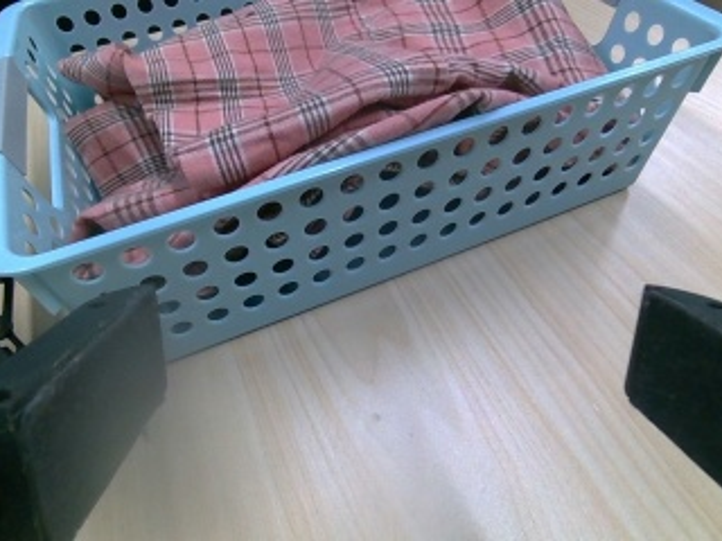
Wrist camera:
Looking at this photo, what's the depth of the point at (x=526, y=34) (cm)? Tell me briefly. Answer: 24.3 cm or so.
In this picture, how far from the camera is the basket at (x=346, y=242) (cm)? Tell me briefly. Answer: Its depth is about 20.0 cm.
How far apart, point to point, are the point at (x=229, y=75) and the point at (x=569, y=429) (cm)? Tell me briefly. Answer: About 22.0 cm, straight-line.
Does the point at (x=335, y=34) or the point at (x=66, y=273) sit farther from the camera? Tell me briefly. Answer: The point at (x=335, y=34).
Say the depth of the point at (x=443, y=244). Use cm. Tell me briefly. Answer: The point at (x=443, y=244) sits about 22.6 cm away.
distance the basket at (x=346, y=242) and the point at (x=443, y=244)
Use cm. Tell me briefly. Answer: Just about 5.1 cm.
